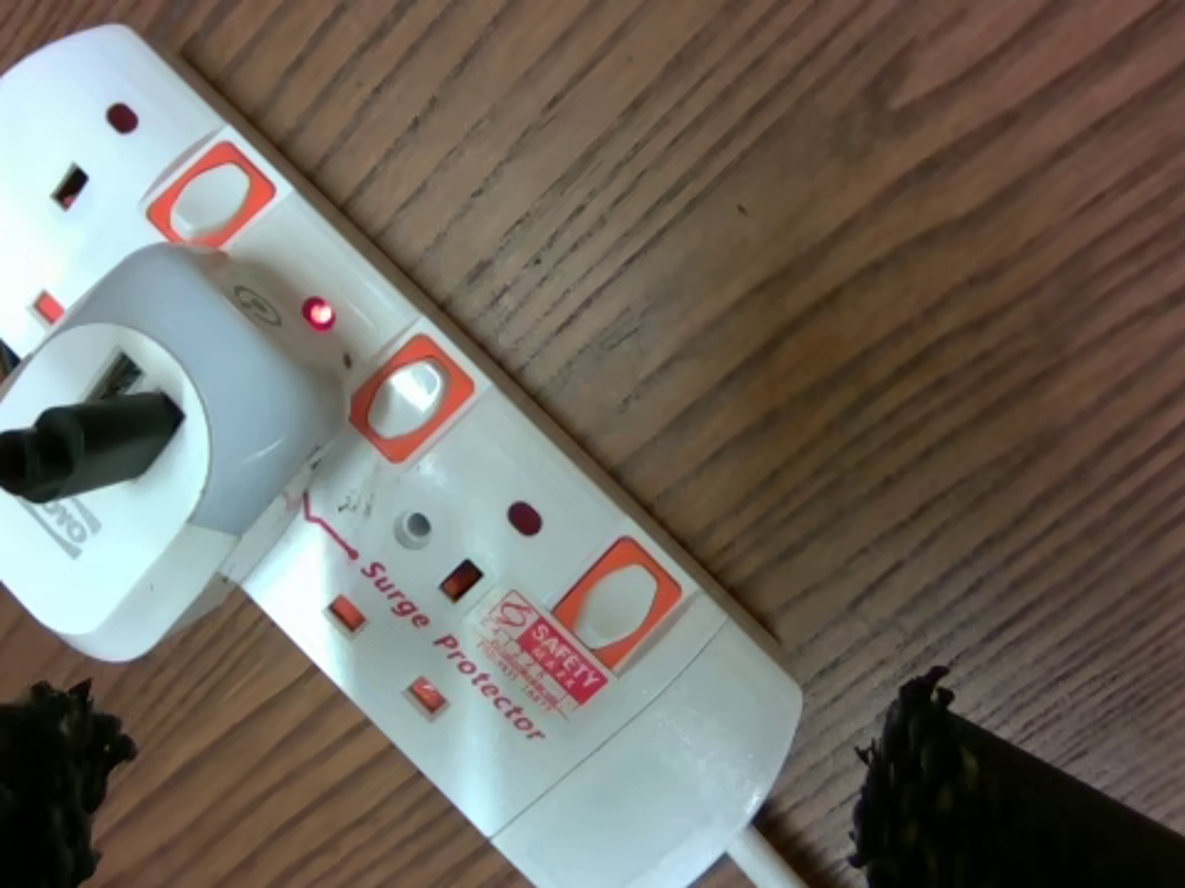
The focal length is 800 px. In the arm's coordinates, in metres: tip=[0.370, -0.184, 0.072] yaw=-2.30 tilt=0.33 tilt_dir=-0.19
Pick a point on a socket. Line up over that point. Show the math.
Socket: pixel (524, 627)
Going straight down, the gripper lands at: (545, 585)
Error right in the image ≈ -0.004 m
Error up in the image ≈ -0.008 m
Image right, in the arm's axes = (cos(yaw), sin(yaw)) = (cos(-2.30), sin(-2.30)) = (-0.666, -0.746)
Image up, in the arm's axes = (-sin(yaw), cos(yaw)) = (0.746, -0.666)
Move = error right × image right + error up × image up = -0.004 × (-0.666, -0.746) + (-0.008) × (0.746, -0.666) = (-0.003, 0.008) m
New position = tip + move = (0.370, -0.184) + (-0.003, 0.008) = (0.367, -0.176) m
Length of the move = √((-0.003)² + 0.008²) = 0.009 m
Already lined up (within 0.02 m)? 0.009 < 0.02, so yes
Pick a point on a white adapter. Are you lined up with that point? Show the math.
White adapter: pixel (144, 482)
Going straight down, the gripper lands at: (545, 585)
Error right in the image ≈ -0.060 m
Error up in the image ≈ 0.023 m
Image right, in the arm's axes = (cos(yaw), sin(yaw)) = (cos(-2.30), sin(-2.30)) = (-0.666, -0.746)
Image up, in the arm's axes = (-sin(yaw), cos(yaw)) = (0.746, -0.666)
Move = error right × image right + error up × image up = -0.060 × (-0.666, -0.746) + 0.023 × (0.746, -0.666) = (0.057, 0.029) m
New position = tip + move = (0.370, -0.184) + (0.057, 0.029) = (0.427, -0.155) m
Length of the move = √(0.057² + 0.029²) = 0.064 m
Lined up (within 0.02 m)? 0.064 ≥ 0.02, so no
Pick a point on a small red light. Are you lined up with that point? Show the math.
Small red light: pixel (317, 314)
Going straight down, the gripper lands at: (545, 585)
Error right in the image ≈ -0.045 m
Error up in the image ≈ 0.050 m
Image right, in the arm's axes = (cos(yaw), sin(yaw)) = (cos(-2.30), sin(-2.30)) = (-0.666, -0.746)
Image up, in the arm's axes = (-sin(yaw), cos(yaw)) = (0.746, -0.666)
Move = error right × image right + error up × image up = -0.045 × (-0.666, -0.746) + 0.050 × (0.746, -0.666) = (0.067, 0.000) m
New position = tip + move = (0.370, -0.184) + (0.067, 0.000) = (0.437, -0.184) m
Length of the move = √(0.067² + 0.000²) = 0.067 m
Lined up (within 0.02 m)? 0.067 ≥ 0.02, so no
